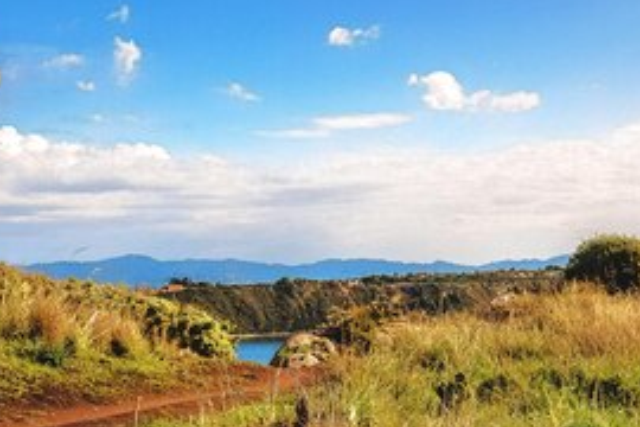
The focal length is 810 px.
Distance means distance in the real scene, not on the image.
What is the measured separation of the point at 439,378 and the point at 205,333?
744 centimetres

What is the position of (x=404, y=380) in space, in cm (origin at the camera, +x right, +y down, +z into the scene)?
(97, 193, 908)

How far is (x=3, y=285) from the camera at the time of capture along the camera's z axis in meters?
14.6

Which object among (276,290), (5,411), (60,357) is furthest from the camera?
(276,290)

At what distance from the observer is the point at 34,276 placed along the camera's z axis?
17159 millimetres

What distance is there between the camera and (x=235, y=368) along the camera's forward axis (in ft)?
46.3

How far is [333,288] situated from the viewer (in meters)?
30.7

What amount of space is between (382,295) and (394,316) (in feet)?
27.2

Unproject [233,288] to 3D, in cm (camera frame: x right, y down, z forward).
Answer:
(-289, 265, 2841)

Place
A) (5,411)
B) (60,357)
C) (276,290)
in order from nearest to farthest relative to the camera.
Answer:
(5,411) → (60,357) → (276,290)

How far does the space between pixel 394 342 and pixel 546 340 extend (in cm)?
225

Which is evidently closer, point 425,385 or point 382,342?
point 425,385

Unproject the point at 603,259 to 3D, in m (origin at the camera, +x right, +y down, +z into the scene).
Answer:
(7.03, 1.15, 19.22)

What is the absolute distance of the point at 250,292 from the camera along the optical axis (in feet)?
92.8

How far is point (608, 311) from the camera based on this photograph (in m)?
12.3

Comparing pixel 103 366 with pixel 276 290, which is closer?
pixel 103 366

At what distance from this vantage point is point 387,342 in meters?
11.8

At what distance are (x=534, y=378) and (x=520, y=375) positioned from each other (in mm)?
184

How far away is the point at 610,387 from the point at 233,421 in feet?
13.1

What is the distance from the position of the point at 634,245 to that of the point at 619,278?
1379 millimetres

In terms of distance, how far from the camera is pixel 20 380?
9.98 metres

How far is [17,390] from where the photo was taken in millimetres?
9649
